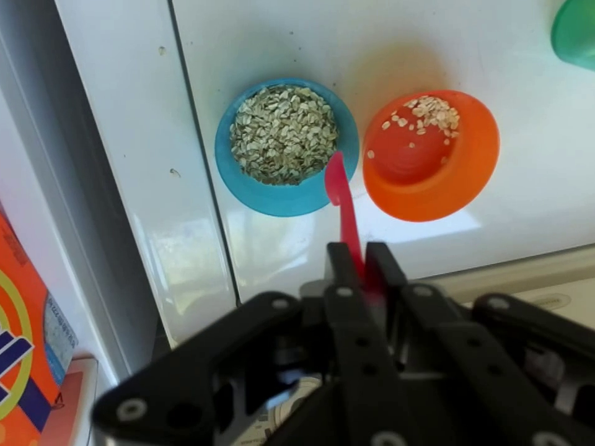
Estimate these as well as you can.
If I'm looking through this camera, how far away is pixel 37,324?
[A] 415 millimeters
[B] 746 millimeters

A

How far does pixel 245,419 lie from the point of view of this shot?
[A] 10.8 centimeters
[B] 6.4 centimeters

A

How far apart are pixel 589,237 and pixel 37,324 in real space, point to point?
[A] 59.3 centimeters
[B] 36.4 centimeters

A

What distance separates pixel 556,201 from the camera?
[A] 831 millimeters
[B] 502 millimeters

B

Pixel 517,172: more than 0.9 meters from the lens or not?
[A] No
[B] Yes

A

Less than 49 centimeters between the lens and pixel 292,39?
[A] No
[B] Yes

B

